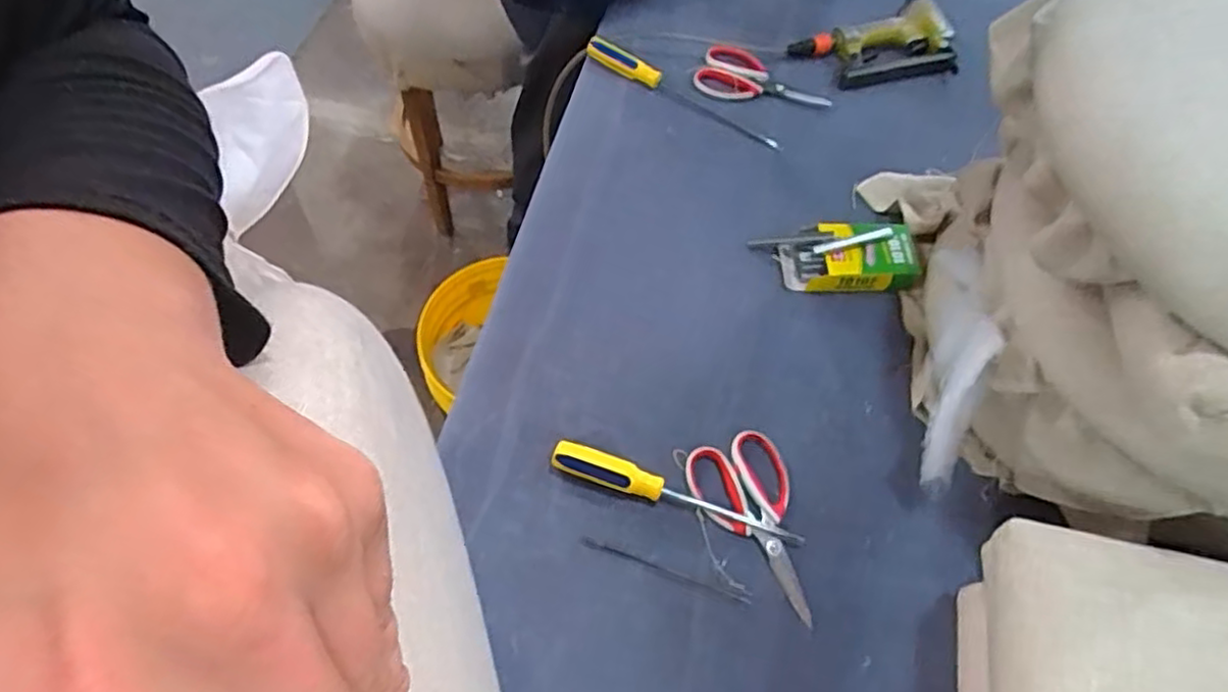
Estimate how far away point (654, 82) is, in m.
0.970
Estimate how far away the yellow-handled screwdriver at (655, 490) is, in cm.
69.5
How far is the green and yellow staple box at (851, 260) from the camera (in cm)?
84.7
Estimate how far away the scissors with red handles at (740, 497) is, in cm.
69.9
